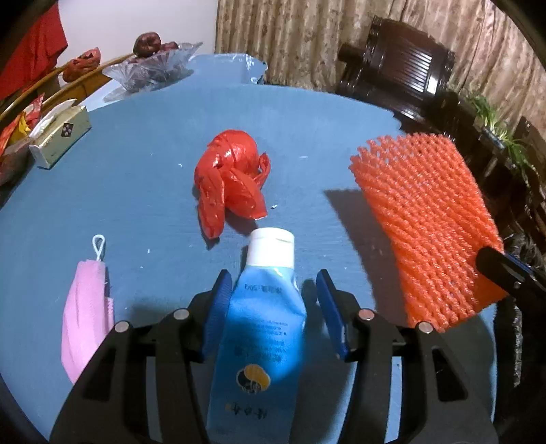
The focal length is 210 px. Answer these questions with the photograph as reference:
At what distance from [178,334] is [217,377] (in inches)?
1.66

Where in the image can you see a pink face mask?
[85,307]

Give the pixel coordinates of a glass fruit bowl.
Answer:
(153,67)

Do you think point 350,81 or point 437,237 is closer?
point 437,237

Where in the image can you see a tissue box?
(61, 135)

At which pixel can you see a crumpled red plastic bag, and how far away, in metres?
(230, 180), 0.131 metres

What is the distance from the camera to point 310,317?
12.0cm

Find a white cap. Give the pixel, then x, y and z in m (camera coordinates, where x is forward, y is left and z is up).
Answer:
(271, 249), at (0.117, 0.002, -0.014)

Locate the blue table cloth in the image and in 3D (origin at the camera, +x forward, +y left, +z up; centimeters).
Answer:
[136, 191], at (16.7, 13.2, 3.2)

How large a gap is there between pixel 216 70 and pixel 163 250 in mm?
549

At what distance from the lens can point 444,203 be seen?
0.344 ft

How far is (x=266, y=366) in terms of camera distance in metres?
0.083

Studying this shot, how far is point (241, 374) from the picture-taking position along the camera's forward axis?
8.0 centimetres

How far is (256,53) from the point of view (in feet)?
5.295

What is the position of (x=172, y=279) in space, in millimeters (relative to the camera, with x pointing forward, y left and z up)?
(125, 68, -37)

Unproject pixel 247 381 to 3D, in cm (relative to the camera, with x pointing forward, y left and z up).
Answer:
(7.8, 1.3, -7.4)

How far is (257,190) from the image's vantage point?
0.440 feet

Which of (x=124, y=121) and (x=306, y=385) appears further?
(x=124, y=121)

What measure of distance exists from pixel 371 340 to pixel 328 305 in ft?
0.107

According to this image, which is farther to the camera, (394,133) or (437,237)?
(394,133)

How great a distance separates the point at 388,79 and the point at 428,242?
66.98 inches

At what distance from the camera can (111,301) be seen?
4.14 inches

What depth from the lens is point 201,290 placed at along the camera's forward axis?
12.4cm
